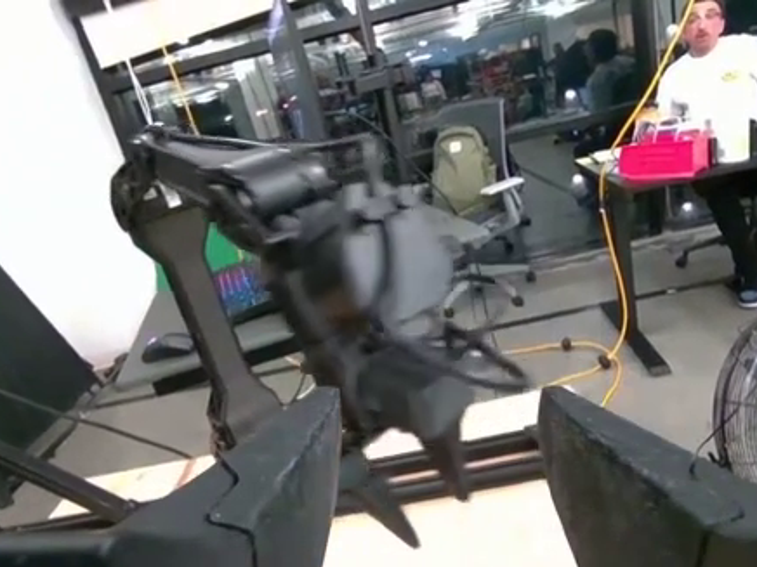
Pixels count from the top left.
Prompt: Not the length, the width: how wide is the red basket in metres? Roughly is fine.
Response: Best guess: 0.2 metres.

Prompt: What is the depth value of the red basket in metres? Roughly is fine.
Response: 2.1 metres.

